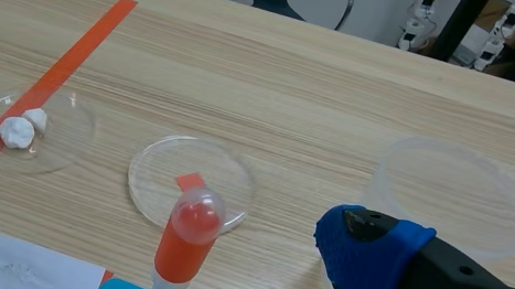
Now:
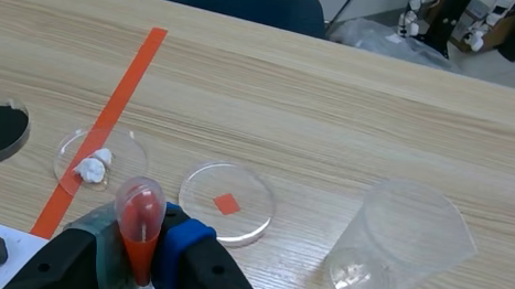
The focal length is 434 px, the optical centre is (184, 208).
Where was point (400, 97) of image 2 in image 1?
[408, 87]
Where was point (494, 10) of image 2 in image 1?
[482, 56]
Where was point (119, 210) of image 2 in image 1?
moved
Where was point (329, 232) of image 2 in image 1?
hidden
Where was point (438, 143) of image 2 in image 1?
[455, 137]
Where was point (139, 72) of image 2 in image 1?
[98, 38]
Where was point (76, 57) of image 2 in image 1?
[25, 18]
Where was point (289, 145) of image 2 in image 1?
[276, 125]
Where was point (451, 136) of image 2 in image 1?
[470, 130]
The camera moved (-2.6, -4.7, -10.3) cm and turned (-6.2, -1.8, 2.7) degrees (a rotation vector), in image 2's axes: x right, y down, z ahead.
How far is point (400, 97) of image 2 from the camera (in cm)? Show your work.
Same point in image 1: (408, 87)
Lens distortion: small
Corrected for the turn = (408, 87) rotated by (6.2, 1.8, -2.7) degrees = (427, 20)
Disparity in y = 20 − 97 = -77 px
Pixels from centre = 20 − 208 = -188 px
Depth = (focal length × move down − pixels from centre × move ahead) ÷ disparity = (434 × (-4.7) − (-188) × (-10.3)) ÷ (-77) = (-2039.8 − 1936.4) ÷ (-77) = -3976.2 ÷ (-77) = 51.6 cm
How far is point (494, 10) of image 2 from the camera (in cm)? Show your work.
Same point in image 1: (482, 56)
Lens distortion: too large to triangulate
Depth by eye ≈ 154.3 cm
